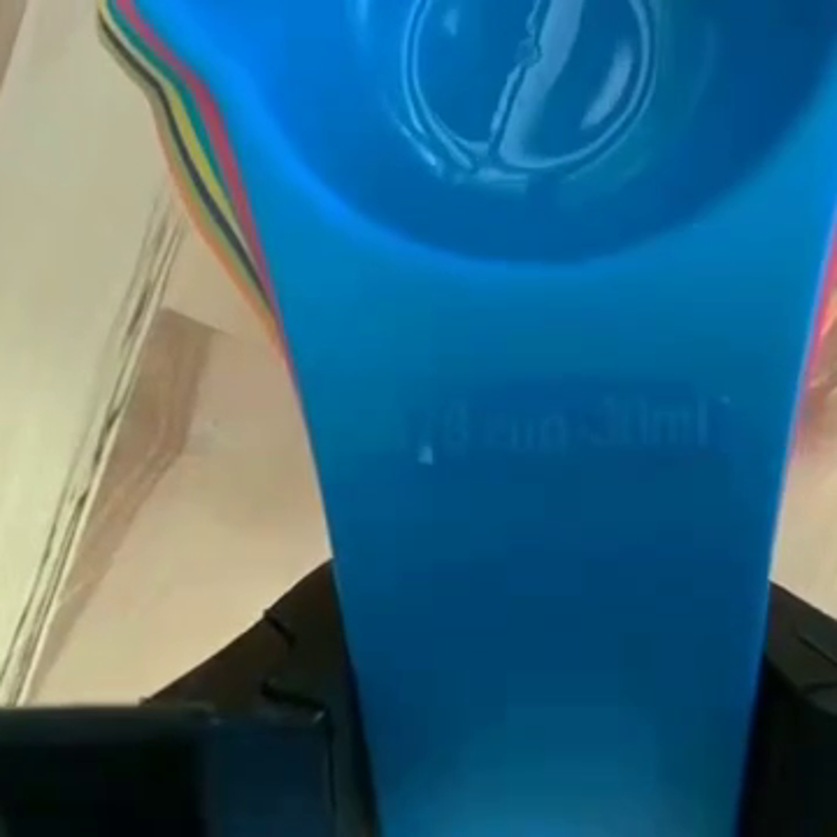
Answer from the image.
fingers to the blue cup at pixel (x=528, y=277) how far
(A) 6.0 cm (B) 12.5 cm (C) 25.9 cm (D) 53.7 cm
(A) 6.0 cm
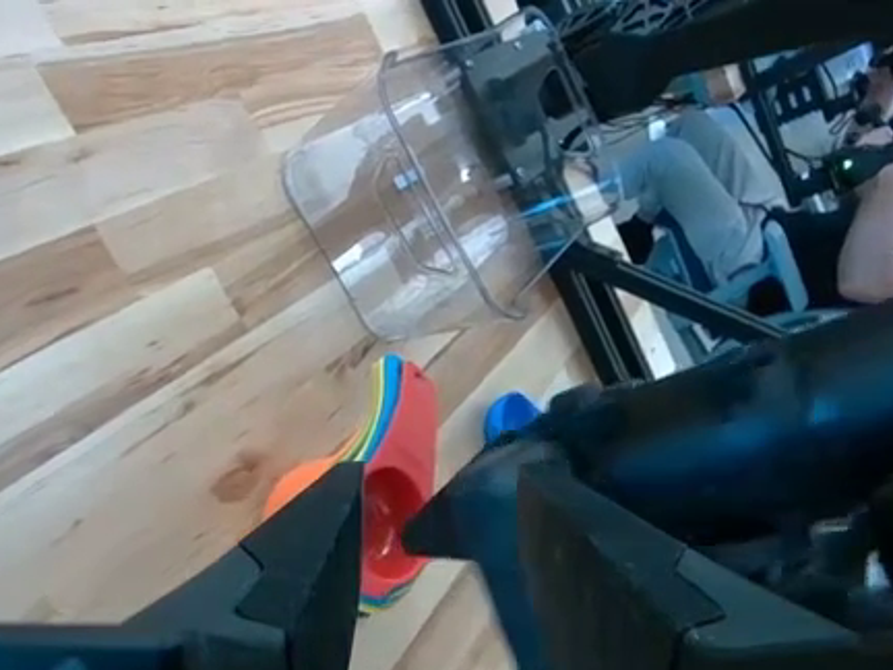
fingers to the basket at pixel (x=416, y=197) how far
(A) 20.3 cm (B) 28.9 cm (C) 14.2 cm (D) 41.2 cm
(B) 28.9 cm
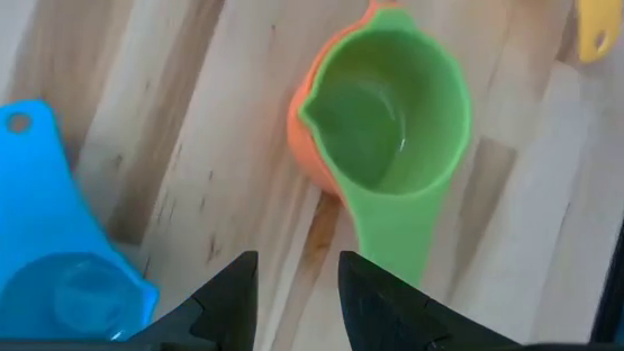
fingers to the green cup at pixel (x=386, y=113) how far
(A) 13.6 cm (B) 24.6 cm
(A) 13.6 cm
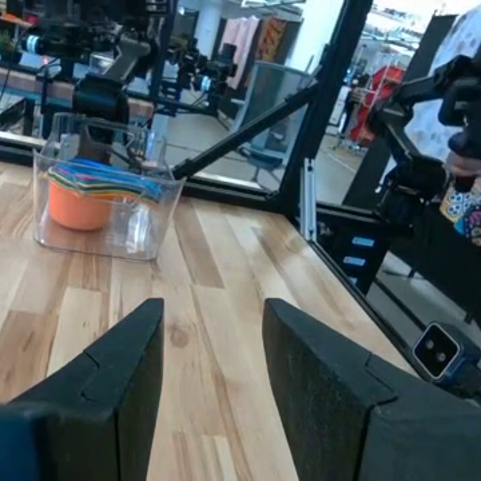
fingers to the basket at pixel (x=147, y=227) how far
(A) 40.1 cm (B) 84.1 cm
(A) 40.1 cm
